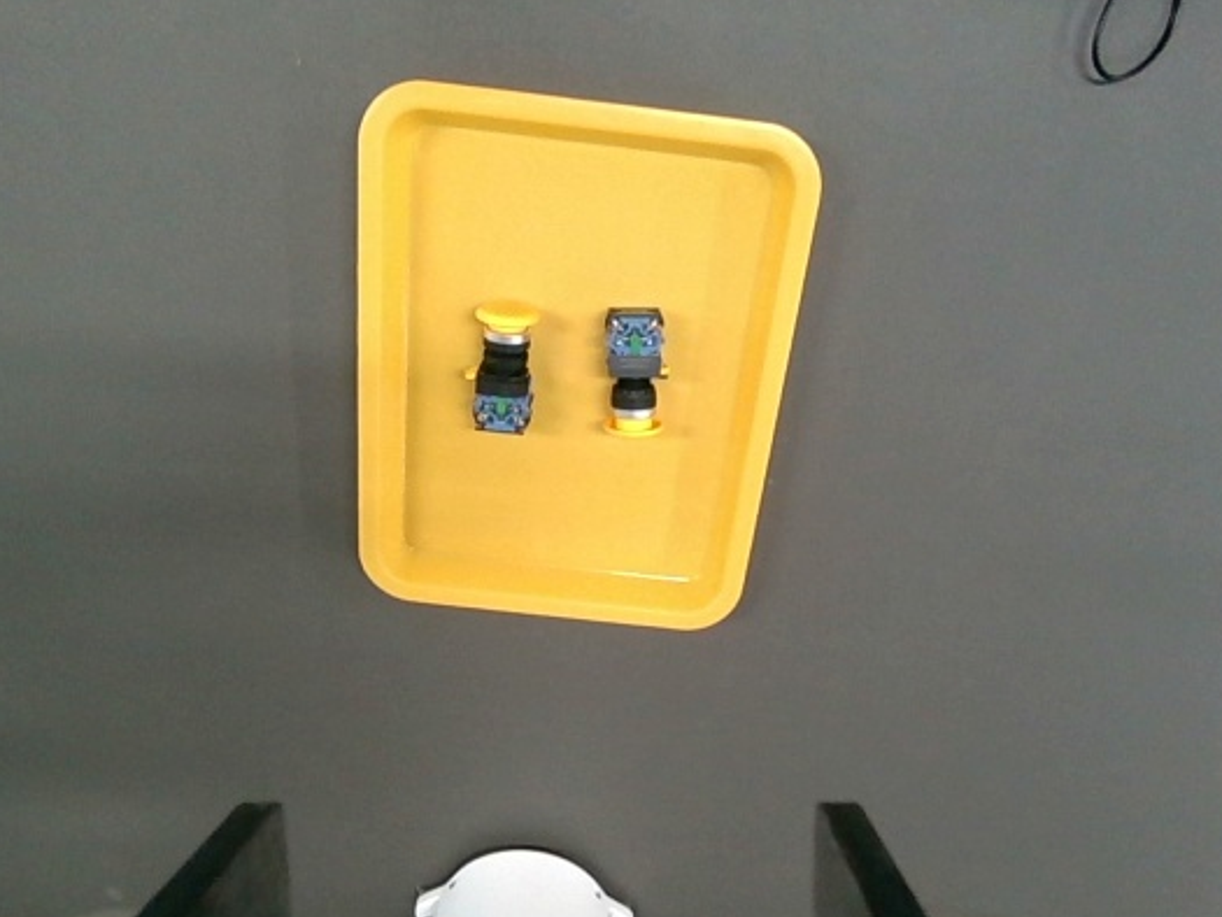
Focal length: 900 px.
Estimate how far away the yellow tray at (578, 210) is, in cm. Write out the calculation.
Actual size: about 33.2 cm
Edges: (536, 612), (596, 104)
Size in the image = sqrt((596 - 536)^2 + (612 - 104)^2) = 512 px
Depth = focal length * actual size / size in the image = 900 * 33.2 / 512 = 58.4 cm
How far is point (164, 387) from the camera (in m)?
0.607
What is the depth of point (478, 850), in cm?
77.4
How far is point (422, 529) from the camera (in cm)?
64.4
